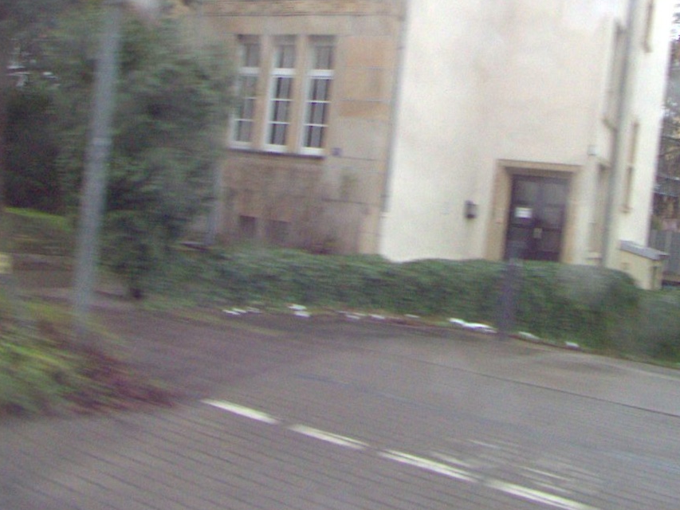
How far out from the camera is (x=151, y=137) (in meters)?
8.59

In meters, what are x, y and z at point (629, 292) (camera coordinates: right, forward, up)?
(5.23, 14.04, -0.64)

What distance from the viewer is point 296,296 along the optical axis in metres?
10.2

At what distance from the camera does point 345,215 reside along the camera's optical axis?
14.6 meters

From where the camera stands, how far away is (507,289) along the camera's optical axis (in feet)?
40.4

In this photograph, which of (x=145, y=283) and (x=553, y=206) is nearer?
(x=145, y=283)

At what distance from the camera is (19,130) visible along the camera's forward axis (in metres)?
14.8

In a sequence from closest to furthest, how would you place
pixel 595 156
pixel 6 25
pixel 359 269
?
pixel 6 25 < pixel 359 269 < pixel 595 156

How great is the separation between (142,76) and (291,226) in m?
7.23

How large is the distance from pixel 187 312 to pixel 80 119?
2434 millimetres

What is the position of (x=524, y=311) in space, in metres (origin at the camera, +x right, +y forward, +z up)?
(2.98, 12.57, -0.86)

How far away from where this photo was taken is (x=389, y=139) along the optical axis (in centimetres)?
1468

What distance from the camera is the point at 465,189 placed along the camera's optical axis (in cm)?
1861

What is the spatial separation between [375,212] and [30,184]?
648cm

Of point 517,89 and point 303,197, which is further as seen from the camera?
point 517,89

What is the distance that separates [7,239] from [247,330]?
4897mm

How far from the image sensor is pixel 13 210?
13620mm

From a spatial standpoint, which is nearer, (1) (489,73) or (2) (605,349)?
(2) (605,349)

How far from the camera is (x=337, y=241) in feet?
47.7

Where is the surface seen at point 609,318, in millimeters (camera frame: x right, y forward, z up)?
(4780, 13781, -1074)

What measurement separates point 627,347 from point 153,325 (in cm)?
935

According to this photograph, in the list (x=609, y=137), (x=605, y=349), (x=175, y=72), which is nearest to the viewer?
(x=175, y=72)

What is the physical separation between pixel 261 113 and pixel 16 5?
20.4 ft
